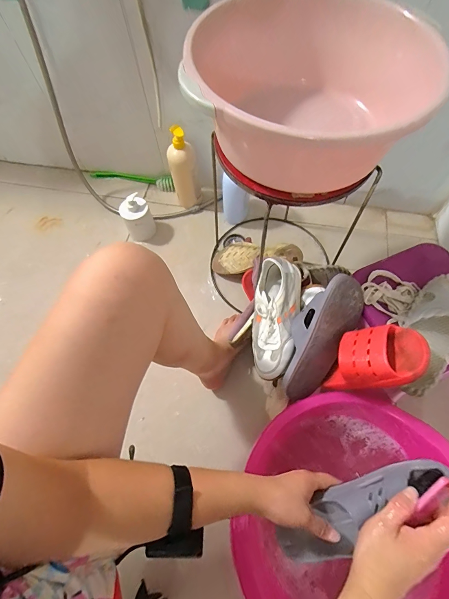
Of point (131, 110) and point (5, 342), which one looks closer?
point (5, 342)

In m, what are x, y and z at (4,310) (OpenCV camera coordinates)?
(-0.614, 0.029, 0.905)

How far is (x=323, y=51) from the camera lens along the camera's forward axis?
53.4 cm

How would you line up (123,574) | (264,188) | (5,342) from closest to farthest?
1. (264,188)
2. (123,574)
3. (5,342)

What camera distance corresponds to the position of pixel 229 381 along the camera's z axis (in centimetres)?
79.0

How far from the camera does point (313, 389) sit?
0.644m

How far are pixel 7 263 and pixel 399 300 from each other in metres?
1.064

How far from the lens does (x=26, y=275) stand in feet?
3.115

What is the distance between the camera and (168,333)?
48.5 centimetres

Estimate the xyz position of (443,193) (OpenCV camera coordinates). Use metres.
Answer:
(0.650, -0.316, 0.892)

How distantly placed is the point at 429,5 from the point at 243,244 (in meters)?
0.612

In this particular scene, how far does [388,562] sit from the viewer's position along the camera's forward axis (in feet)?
1.084

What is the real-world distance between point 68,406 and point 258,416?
1.622 ft

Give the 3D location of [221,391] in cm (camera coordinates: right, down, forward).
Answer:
(-0.6, 22.4, 78.7)

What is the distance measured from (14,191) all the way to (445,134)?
1301 millimetres

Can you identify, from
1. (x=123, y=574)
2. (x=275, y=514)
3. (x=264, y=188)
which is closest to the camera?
(x=275, y=514)

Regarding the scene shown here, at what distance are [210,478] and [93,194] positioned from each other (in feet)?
3.168

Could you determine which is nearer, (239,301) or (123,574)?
(123,574)

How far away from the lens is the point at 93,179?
1.083m

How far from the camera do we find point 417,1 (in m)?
0.533

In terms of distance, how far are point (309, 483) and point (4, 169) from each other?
4.231ft

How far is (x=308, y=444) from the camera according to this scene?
2.161ft

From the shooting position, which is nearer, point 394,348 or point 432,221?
point 394,348
